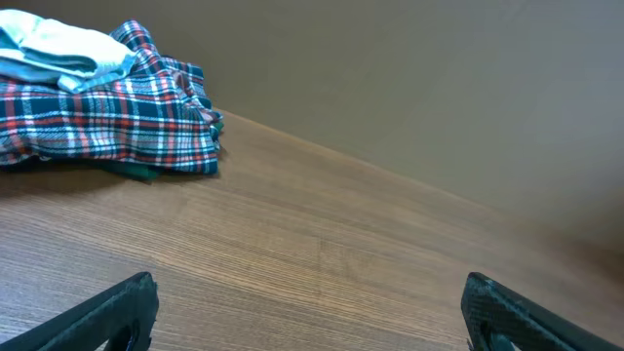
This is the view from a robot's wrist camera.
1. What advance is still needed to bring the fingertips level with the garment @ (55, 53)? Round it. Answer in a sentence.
Projected onto the approach axis, the distance from the fingertips to the garment @ (55, 53) comes to 26 cm.
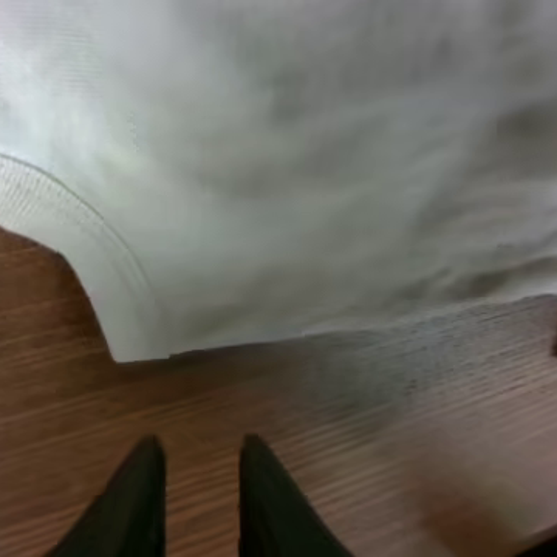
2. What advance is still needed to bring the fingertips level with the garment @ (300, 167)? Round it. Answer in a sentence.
Projected onto the approach axis, the distance from the fingertips to the garment @ (300, 167) comes to 6 cm.
